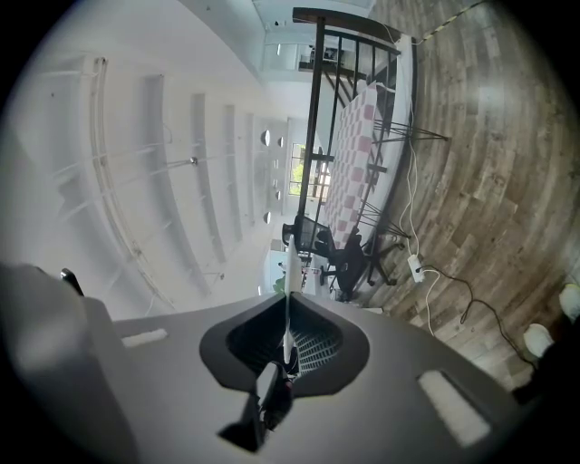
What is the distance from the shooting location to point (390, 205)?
4.706 ft

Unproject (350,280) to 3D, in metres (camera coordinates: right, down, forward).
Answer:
(0.657, 0.555, 1.376)

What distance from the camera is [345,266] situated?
144.0 centimetres

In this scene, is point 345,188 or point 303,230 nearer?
point 345,188

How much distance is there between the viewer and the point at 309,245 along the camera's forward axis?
180.9cm

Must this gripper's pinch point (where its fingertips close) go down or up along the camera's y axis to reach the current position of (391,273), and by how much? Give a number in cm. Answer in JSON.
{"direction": "down", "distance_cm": 44.0}

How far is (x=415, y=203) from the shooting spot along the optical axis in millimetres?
1040

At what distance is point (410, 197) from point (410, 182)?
15.9cm

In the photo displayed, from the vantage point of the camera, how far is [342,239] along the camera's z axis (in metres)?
1.06

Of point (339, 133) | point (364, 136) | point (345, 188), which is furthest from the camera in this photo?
point (339, 133)

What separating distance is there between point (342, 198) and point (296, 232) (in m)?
0.81

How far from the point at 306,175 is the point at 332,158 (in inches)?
13.64

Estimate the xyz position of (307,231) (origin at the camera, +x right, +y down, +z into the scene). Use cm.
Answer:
(22.0, 2.3, 169.2)

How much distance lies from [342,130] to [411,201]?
0.96m

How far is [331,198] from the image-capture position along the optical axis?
133.4 cm

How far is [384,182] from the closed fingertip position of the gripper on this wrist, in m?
1.89

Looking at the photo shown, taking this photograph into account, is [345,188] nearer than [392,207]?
Yes

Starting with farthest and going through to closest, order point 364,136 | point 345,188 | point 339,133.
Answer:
point 339,133 > point 345,188 > point 364,136

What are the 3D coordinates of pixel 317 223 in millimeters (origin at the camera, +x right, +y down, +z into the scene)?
(325, -75, 1590)

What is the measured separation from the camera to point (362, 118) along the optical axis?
25.01 inches

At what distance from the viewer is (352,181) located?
831mm

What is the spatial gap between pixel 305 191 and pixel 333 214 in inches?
21.34

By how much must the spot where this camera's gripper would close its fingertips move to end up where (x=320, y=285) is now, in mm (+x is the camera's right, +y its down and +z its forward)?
(374, 617, 1465)

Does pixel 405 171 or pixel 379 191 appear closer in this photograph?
pixel 405 171

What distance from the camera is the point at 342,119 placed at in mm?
1034

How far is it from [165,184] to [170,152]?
30.93 inches
